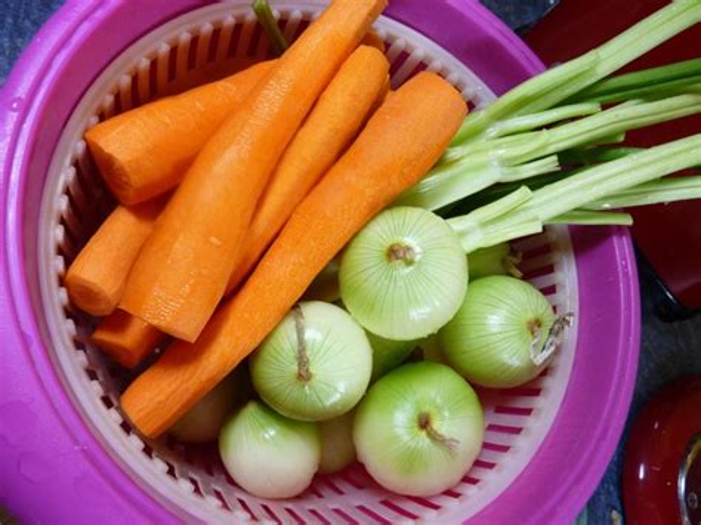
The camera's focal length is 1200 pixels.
the vegetable in basket seen at (x=305, y=247) actual length = 7.8 in
grip width for the green onion bulb seen at (x=404, y=274) = 2.2 in
dist the vegetable in basket seen at (x=305, y=247) to the green onion bulb seen at (x=404, y=274) = 1.8 in
the green onion bulb seen at (x=404, y=274) depth value = 19.5 in
sensor-to-vegetable in basket seen at (x=305, y=247) distance = 20.0 in
